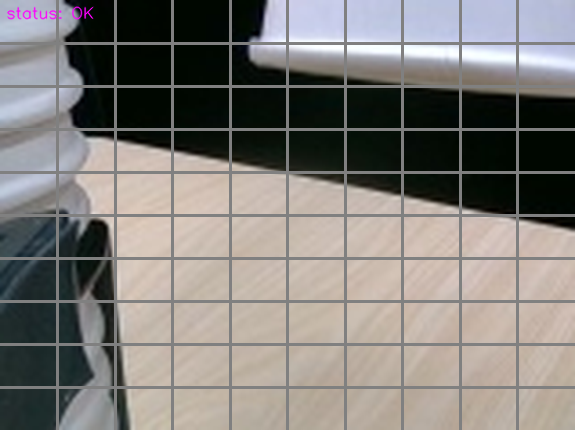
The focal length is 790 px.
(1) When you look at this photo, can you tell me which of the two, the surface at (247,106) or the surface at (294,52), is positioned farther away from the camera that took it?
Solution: the surface at (247,106)
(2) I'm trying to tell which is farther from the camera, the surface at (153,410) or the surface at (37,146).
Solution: the surface at (153,410)
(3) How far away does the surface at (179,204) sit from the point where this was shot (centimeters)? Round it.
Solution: ~55 cm
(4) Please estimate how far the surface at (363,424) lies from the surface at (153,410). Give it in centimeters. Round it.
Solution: ~9 cm
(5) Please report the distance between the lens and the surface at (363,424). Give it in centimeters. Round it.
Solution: ~32 cm
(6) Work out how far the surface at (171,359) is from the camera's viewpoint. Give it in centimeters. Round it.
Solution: ~37 cm
